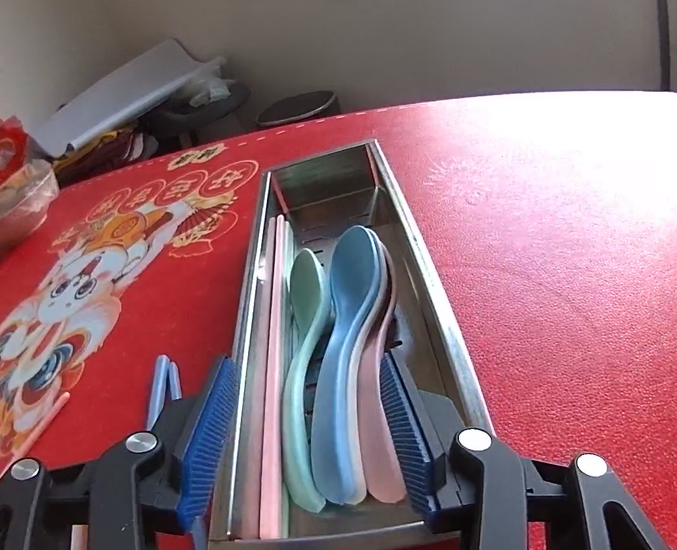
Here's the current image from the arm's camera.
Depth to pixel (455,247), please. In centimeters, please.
25.2 cm

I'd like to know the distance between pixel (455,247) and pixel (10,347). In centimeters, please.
41.7 cm

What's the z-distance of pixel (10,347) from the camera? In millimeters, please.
301 mm

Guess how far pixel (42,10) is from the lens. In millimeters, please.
791 mm

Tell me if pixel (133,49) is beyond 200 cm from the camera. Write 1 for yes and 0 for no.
0

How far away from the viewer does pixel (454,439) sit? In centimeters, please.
7.7 cm

